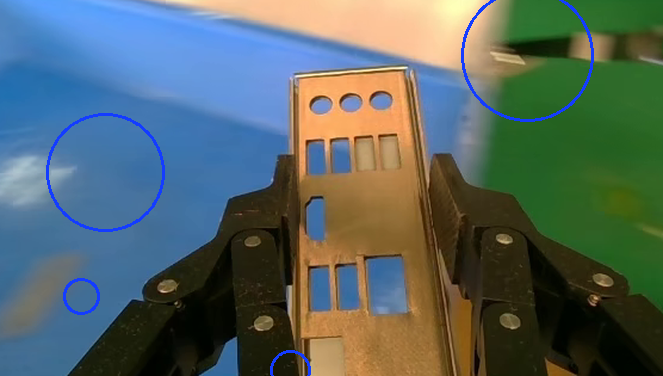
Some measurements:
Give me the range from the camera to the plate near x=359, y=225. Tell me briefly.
16 cm, roughly.

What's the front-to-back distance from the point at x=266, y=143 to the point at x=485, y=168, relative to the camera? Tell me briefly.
36 cm more distance.

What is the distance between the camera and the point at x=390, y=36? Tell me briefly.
Somewhere near 41 cm.

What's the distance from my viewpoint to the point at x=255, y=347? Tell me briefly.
Roughly 9 cm.

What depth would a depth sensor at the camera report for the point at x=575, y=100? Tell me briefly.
Close to 75 cm.

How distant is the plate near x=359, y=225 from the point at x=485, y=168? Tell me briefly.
Just about 56 cm.

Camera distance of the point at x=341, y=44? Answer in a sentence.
I'd estimate 28 cm.

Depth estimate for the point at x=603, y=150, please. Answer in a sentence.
The camera is 68 cm from the point at x=603, y=150.

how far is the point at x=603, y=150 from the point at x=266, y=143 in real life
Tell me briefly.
Straight line: 54 cm.

